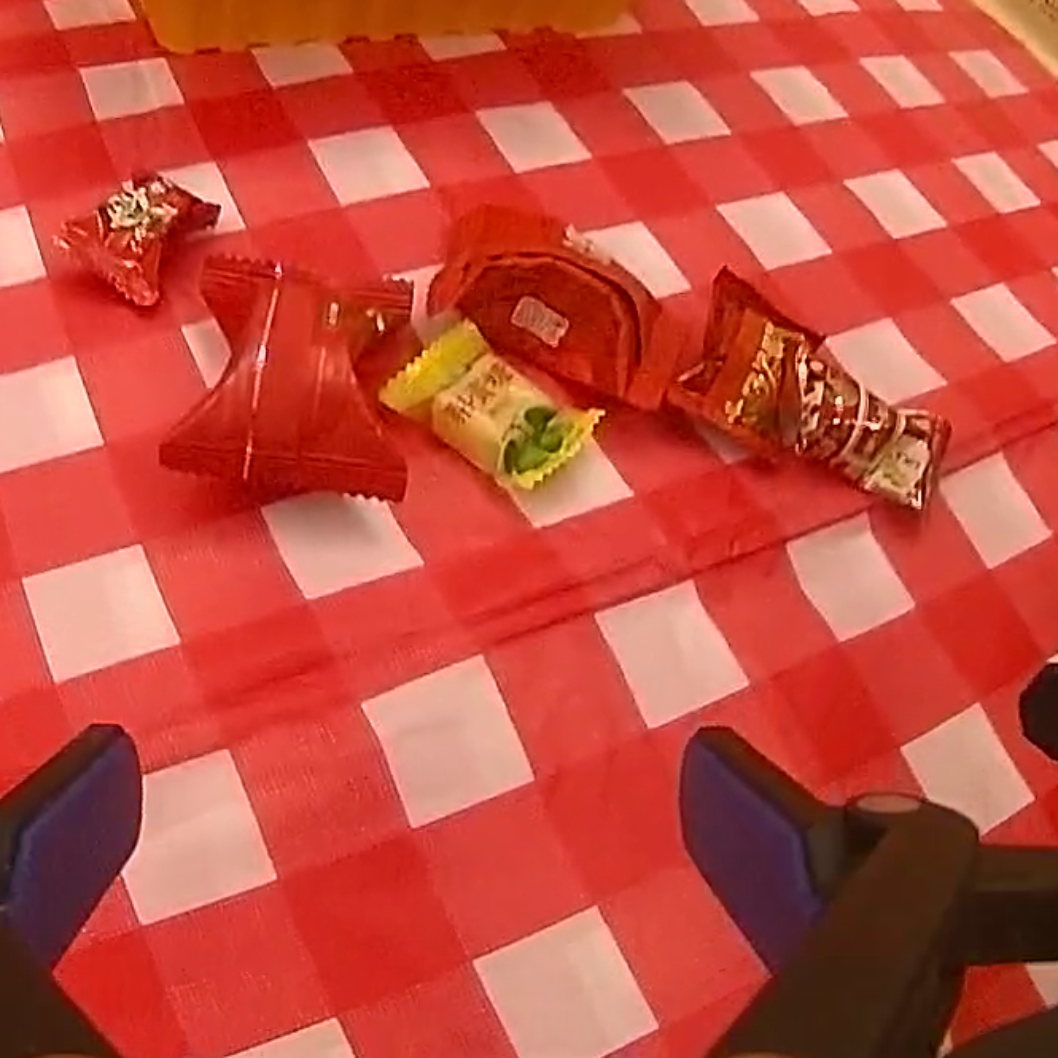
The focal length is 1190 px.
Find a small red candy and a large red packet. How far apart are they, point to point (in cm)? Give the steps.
Small red candy: at (131, 233), depth ~ 28.8 cm
Large red packet: at (290, 401), depth ~ 24.8 cm
Gap across the image ~ 6.3 cm
Depth gap = 28.8 - 24.8 = 4.0 cm
Distance = sqrt(gap across the image**2 + depth gap**2) = sqrt(6.3**2 + 4.0**2) = 7.5 cm
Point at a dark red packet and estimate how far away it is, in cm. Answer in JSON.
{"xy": [552, 311], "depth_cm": 29.0}
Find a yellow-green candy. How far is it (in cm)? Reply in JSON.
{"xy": [489, 414], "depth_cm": 27.3}
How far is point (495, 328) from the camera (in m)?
0.296
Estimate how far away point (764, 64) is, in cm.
40.0
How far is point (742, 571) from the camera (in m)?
0.268
